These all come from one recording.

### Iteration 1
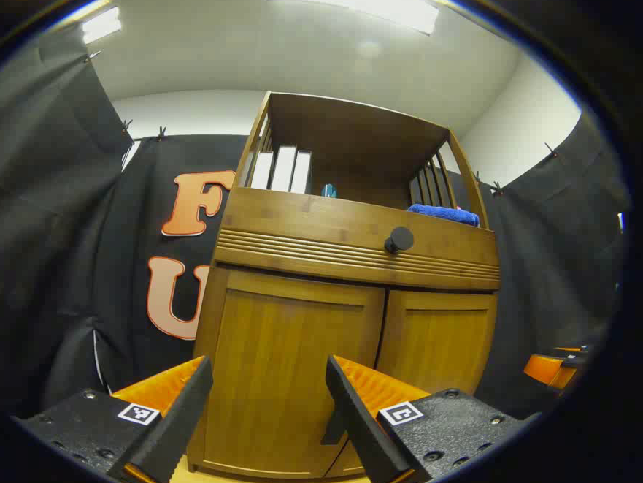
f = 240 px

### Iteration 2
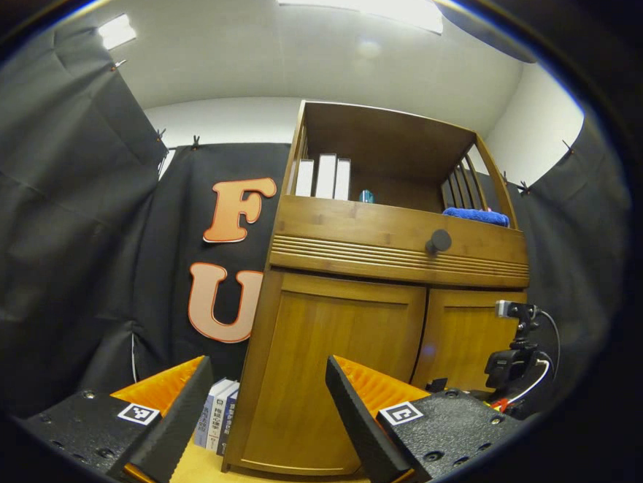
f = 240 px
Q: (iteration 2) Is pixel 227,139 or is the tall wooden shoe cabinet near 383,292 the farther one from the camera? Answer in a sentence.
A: From the camera's viewpoint, the farther of pixel 227,139 and the tall wooden shoe cabinet near 383,292 is pixel 227,139.
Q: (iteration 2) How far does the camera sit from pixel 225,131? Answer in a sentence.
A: The photo places pixel 225,131 at a depth of 158.3 centimeters.
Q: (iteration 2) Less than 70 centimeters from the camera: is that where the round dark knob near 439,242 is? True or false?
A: True
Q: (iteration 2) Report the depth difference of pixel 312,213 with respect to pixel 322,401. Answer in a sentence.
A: Relative to pixel 322,401, pixel 312,213 is further back by 11.0 centimeters.
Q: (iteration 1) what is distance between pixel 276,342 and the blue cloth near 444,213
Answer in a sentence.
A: Between pixel 276,342 and the blue cloth near 444,213, the distance is 42.4 centimeters.
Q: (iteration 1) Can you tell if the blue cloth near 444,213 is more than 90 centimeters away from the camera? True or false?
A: False
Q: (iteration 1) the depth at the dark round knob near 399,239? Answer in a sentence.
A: The z-distance from the camera to the dark round knob near 399,239 is 33.2 centimeters.
